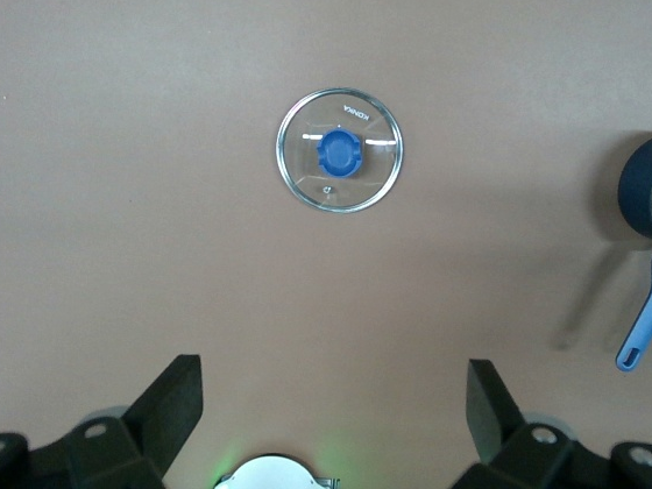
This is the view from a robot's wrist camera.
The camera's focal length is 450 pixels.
Q: Can you estimate how wide the blue knob actually is?
[A] 0.055 meters
[B] 0.015 meters
[C] 0.029 meters
A: A
